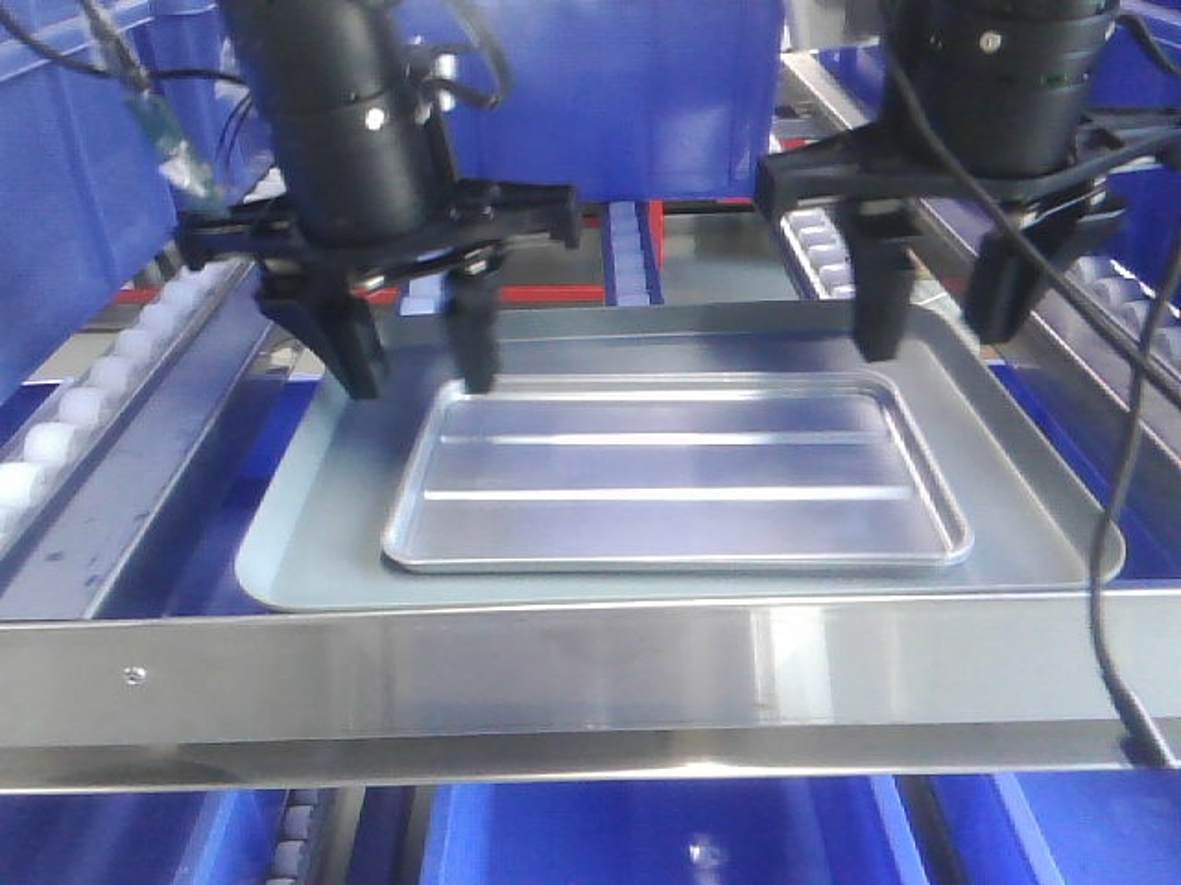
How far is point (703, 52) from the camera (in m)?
0.704
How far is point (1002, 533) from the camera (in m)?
0.389
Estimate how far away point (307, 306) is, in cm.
37.0
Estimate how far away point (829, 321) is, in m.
0.540
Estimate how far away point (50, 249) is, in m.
0.544
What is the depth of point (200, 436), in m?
0.442
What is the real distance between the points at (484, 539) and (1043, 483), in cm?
24.7
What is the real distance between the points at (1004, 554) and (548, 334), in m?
0.281
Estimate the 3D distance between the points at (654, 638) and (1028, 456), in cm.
20.7
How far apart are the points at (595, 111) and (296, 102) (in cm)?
46.5
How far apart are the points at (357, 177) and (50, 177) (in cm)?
35.0
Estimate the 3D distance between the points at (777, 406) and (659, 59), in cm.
38.9
